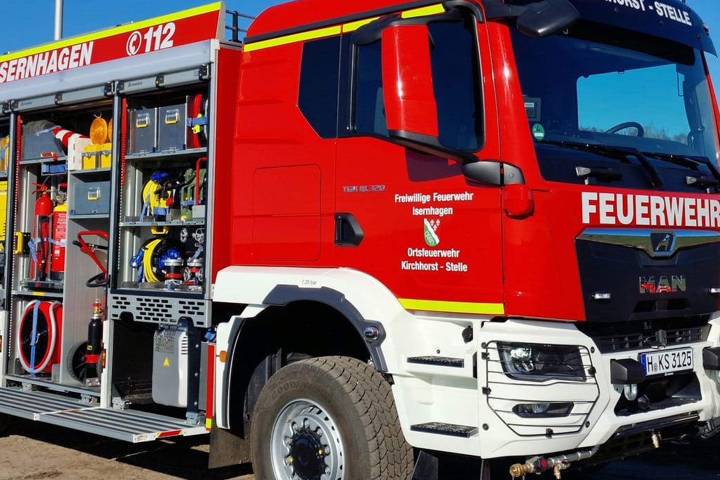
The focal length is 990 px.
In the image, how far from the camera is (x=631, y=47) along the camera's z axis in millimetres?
5804

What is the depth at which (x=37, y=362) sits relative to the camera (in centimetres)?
831

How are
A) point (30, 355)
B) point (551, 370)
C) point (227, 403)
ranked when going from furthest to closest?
point (30, 355), point (227, 403), point (551, 370)

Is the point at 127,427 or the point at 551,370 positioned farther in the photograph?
the point at 127,427

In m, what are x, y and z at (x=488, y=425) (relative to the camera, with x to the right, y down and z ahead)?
(0.63, 0.90, 4.89)

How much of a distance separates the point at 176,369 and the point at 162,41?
232 cm

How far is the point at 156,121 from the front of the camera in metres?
7.16

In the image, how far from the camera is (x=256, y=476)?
597 centimetres

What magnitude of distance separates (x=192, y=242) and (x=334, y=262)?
65.6 inches

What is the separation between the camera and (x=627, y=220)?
526 centimetres

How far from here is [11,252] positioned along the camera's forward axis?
8499 mm

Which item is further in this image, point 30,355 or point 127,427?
point 30,355

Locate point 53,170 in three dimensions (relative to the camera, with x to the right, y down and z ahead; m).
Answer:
(-2.57, -0.59, 8.37)

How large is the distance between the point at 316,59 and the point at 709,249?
2.62m

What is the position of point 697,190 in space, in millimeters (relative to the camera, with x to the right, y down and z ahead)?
(2001, -292, 5806)

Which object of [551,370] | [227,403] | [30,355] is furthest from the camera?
[30,355]

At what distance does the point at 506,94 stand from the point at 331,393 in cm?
188

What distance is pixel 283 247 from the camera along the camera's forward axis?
6.15 metres

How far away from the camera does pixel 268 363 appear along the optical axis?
6313 millimetres

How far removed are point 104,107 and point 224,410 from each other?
284cm

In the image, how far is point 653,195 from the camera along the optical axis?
5436mm

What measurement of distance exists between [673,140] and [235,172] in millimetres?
2795

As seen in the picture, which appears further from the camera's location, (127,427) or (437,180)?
(127,427)
